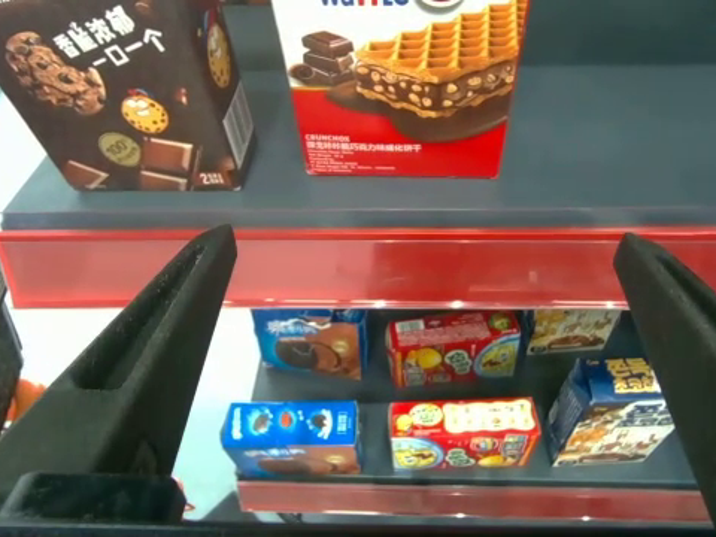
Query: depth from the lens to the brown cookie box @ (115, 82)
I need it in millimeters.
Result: Roughly 190 mm.
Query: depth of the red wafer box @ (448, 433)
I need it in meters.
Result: Roughly 0.457 m.
